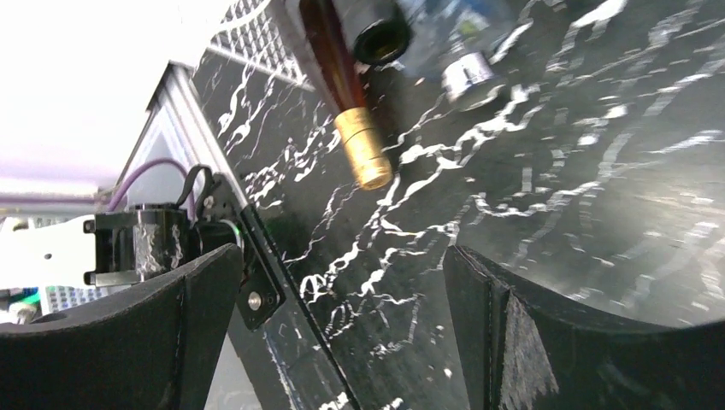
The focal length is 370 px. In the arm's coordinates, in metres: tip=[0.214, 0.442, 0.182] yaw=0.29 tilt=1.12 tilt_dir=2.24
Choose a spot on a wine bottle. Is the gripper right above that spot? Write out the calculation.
Wine bottle: at (305, 20)
Where the gripper would land: (481, 252)
Offset right in the picture ~ -0.118 m
Offset up in the picture ~ 0.198 m
Picture right, in the arm's axes = (cos(yaw), sin(yaw)) = (cos(0.29), sin(0.29)) = (0.958, 0.286)
Picture up, in the arm's axes = (-sin(yaw), cos(yaw)) = (-0.286, 0.958)
Move = offset right * picture right + offset up * picture up = -0.118 * (0.958, 0.286) + 0.198 * (-0.286, 0.958) = (-0.170, 0.156) m
Target = tip + move = (0.214, 0.442) + (-0.170, 0.156) = (0.044, 0.598) m
Length of the move = sqrt((-0.170)**2 + 0.156**2) = 0.231 m
Lined up (within 0.02 m)? 0.231 >= 0.02, so no
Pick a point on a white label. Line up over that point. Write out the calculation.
White label: at (467, 73)
Where the gripper would land: (481, 252)
Offset right in the picture ~ 0.018 m, ignoring height (the point only appears left of the landing spot because of the viewpoint)
Offset up in the picture ~ 0.112 m
Picture right, in the arm's axes = (cos(yaw), sin(yaw)) = (cos(0.29), sin(0.29)) = (0.958, 0.286)
Picture up, in the arm's axes = (-sin(yaw), cos(yaw)) = (-0.286, 0.958)
Move = offset right * picture right + offset up * picture up = 0.018 * (0.958, 0.286) + 0.112 * (-0.286, 0.958) = (-0.015, 0.112) m
Target = tip + move = (0.214, 0.442) + (-0.015, 0.112) = (0.199, 0.554) m
Length of the move = sqrt((-0.015)**2 + 0.112**2) = 0.113 m
Already lined up (within 0.02 m)? 0.113 >= 0.02, so no
